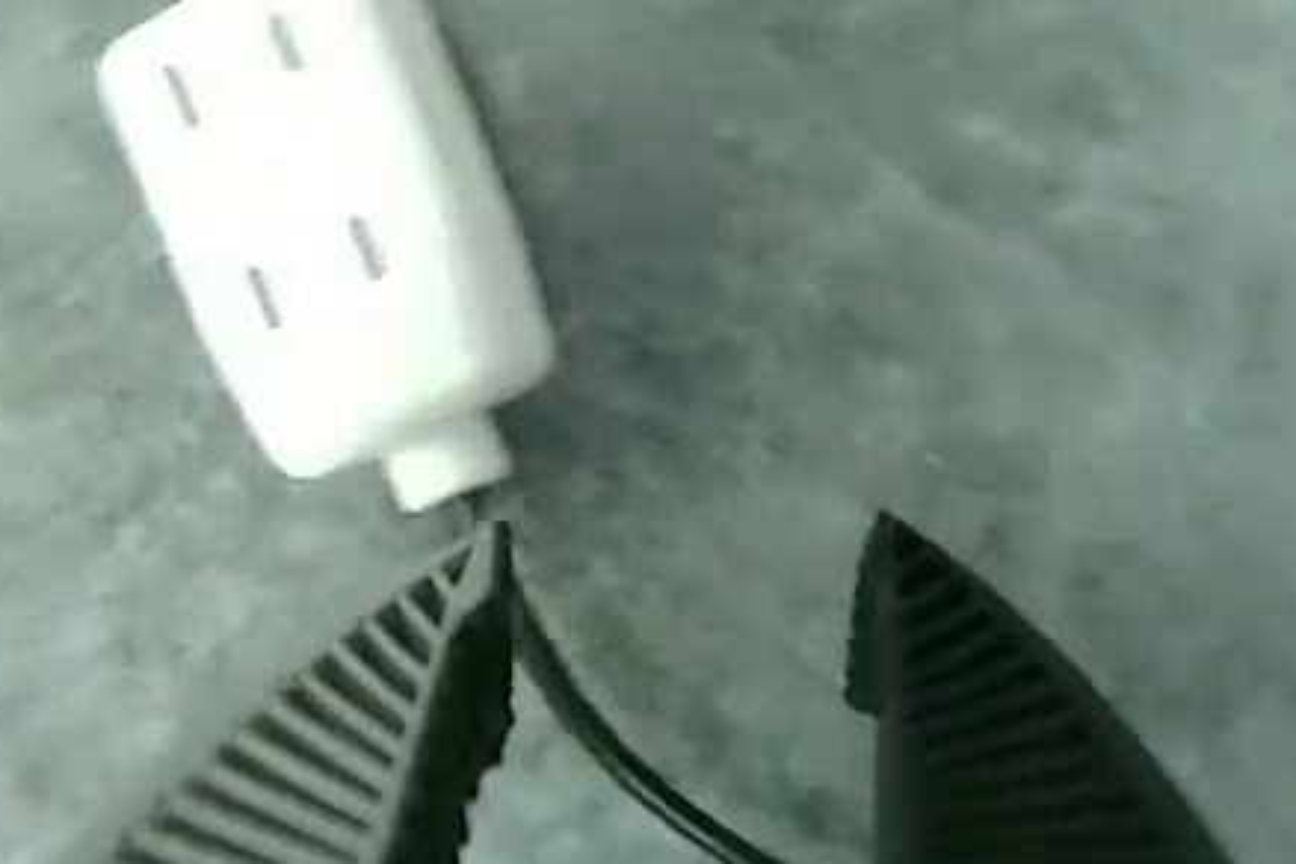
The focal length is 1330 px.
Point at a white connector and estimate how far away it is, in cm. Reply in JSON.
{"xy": [300, 134], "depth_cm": 13.4}
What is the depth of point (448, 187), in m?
0.133
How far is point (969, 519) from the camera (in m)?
0.148
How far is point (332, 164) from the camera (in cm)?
13.3
